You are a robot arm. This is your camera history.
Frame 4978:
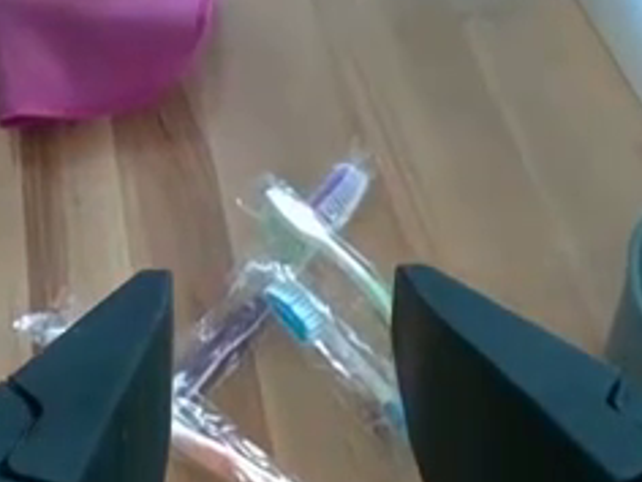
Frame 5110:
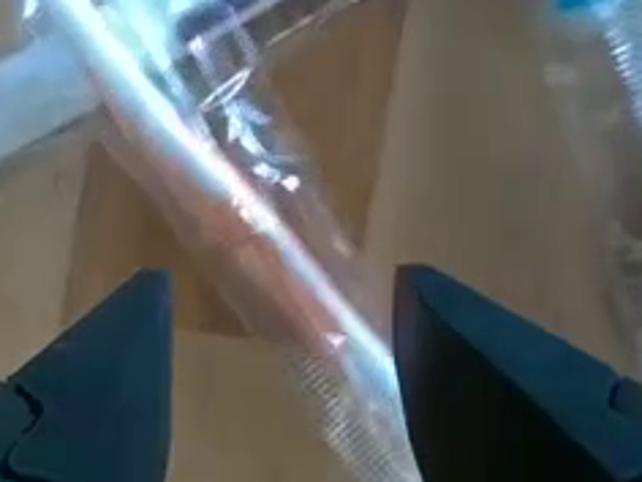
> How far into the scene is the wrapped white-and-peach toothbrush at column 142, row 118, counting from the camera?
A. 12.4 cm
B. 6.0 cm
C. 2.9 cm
A
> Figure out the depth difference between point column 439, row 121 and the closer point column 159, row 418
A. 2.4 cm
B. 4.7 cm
B
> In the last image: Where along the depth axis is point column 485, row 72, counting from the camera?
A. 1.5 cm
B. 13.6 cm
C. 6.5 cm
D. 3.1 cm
B
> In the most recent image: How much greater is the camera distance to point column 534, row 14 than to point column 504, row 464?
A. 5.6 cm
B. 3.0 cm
A
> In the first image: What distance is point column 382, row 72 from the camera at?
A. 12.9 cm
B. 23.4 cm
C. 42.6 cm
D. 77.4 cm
C
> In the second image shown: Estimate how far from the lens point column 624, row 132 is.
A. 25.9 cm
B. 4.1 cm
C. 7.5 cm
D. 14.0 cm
D
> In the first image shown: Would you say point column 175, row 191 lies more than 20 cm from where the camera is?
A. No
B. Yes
B
